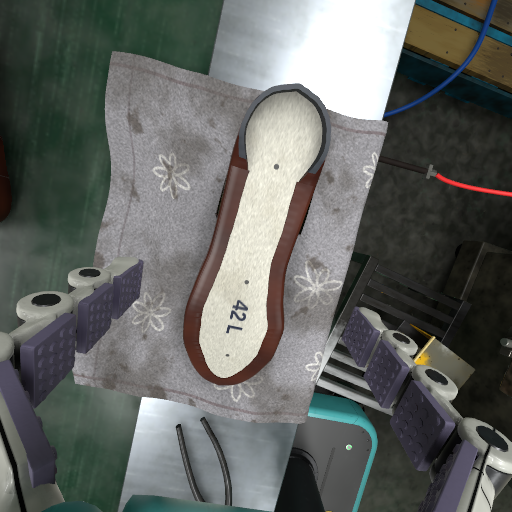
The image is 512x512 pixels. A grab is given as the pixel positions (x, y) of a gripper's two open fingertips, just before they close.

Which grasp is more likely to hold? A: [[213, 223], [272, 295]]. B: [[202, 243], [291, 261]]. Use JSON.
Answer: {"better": "B", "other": "finger_hits_object"}

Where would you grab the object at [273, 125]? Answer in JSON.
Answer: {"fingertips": [[194, 268], [286, 281]]}

